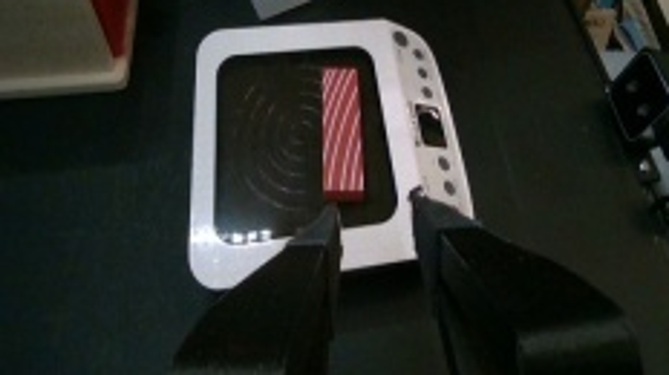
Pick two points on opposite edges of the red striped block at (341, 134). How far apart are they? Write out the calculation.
Physical span ≈ 2.6 cm
Edge pixels: (321, 134), (361, 134)
Apparent span = 361 - 321 = 40 px
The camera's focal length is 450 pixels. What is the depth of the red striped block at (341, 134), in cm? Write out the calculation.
Depth = focal length · physical span / apparent span = 450 · 2.6 / 40 = 29.2 cm
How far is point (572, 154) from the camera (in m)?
0.347
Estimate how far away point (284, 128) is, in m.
0.298
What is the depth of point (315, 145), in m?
0.293
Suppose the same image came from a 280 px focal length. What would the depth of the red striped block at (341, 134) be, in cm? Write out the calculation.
Depth = focal length · physical span / apparent span = 280 · 2.6 / 40 = 18.2 cm
